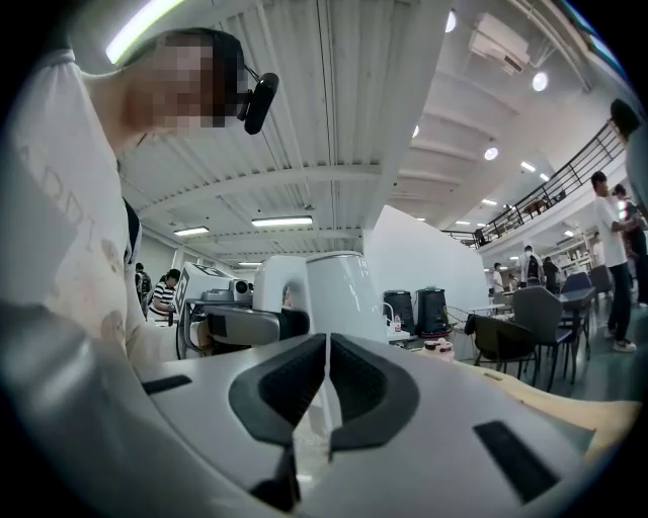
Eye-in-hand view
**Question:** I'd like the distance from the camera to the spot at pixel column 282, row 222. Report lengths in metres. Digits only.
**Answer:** 2.65

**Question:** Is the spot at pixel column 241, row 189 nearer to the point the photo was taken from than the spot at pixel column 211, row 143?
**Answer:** No

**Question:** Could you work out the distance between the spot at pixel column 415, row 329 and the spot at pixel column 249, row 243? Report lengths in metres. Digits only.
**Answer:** 4.68

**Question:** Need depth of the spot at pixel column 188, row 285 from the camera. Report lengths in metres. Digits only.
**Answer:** 0.14

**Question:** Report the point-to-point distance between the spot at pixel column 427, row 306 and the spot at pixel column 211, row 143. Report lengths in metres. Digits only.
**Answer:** 4.47

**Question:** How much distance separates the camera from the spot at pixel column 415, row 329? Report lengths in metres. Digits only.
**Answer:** 2.95

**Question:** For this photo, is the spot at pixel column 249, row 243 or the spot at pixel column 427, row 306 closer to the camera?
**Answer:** spot at pixel column 427, row 306

